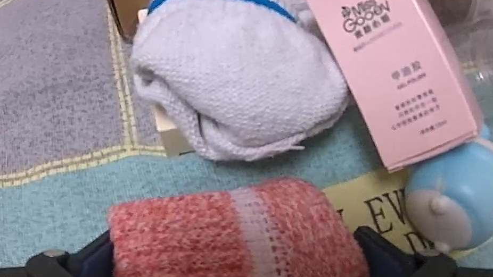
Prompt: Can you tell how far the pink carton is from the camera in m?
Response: Approx. 0.128 metres.

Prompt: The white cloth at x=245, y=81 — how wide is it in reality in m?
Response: Approx. 0.073 metres.

